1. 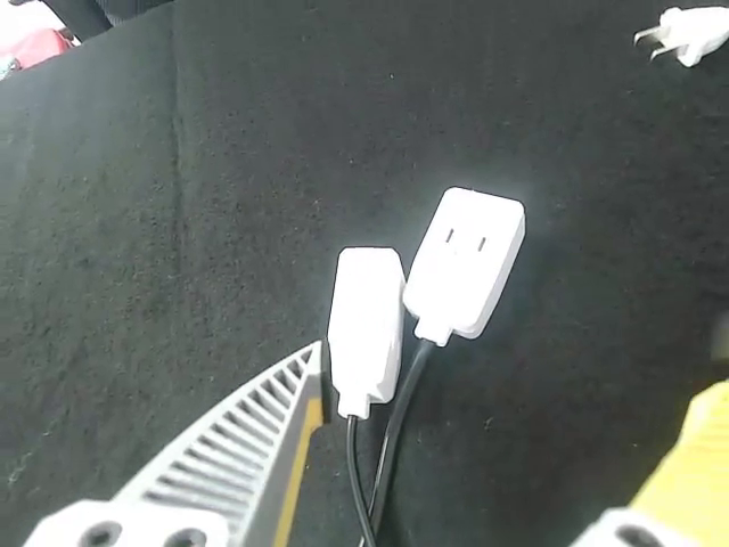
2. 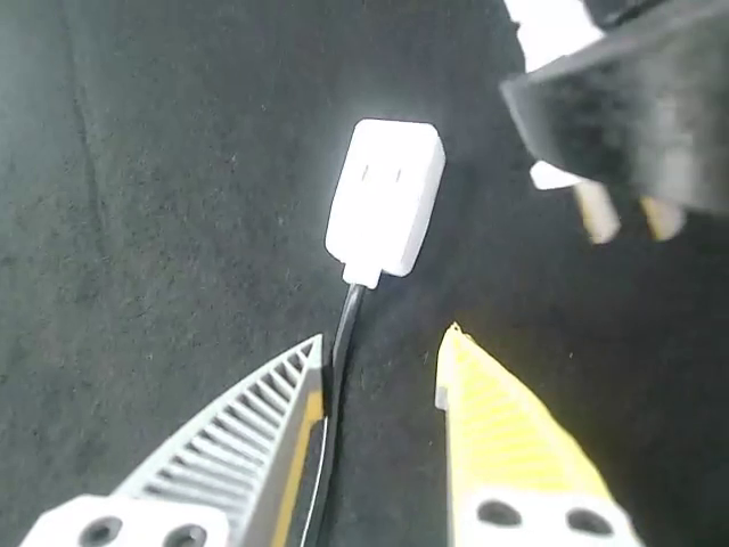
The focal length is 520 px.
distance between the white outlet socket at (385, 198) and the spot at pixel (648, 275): 0.085 meters
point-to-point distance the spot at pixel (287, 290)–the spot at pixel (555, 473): 0.130 meters
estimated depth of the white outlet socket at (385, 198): 0.175 meters
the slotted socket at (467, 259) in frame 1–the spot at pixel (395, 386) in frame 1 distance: 0.052 meters
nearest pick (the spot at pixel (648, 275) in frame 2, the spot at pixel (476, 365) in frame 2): the spot at pixel (476, 365) in frame 2
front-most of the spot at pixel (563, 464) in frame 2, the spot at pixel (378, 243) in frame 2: the spot at pixel (563, 464) in frame 2
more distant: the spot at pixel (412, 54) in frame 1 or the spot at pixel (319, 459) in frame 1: the spot at pixel (412, 54) in frame 1
